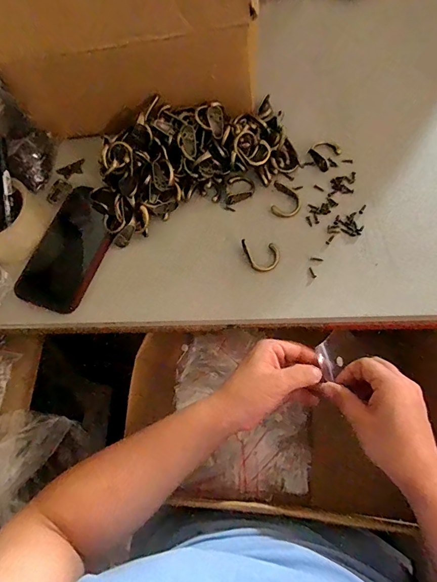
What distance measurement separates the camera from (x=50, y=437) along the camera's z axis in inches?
17.91

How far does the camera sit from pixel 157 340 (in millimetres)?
467

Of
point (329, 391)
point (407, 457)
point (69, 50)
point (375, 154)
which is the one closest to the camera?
point (407, 457)

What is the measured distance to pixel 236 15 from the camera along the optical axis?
0.39m

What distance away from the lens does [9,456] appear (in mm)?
427

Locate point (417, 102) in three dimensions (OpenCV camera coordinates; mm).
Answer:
(257, -245, 487)

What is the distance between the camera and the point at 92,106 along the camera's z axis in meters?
0.49

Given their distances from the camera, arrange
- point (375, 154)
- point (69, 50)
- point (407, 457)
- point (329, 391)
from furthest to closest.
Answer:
point (375, 154) > point (69, 50) > point (329, 391) > point (407, 457)

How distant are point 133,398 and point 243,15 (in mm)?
437

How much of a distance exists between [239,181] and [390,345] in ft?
0.88

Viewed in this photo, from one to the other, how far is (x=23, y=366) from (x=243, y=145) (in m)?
0.40

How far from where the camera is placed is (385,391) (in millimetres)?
337

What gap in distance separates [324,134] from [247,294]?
0.797ft

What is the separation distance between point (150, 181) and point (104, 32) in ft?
0.53

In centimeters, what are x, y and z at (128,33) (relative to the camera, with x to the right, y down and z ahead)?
(-9.8, -28.1, 41.0)

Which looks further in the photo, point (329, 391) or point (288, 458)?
point (288, 458)

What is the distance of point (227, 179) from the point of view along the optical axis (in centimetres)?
46.3

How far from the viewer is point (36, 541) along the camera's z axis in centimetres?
31.5

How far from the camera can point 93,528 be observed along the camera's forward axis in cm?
34.0

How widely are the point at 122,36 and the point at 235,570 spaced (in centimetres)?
52.0

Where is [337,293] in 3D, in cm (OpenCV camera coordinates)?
(12.7, 0.3, 40.0)

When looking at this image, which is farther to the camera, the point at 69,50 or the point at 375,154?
the point at 375,154

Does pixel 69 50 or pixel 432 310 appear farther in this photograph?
pixel 69 50
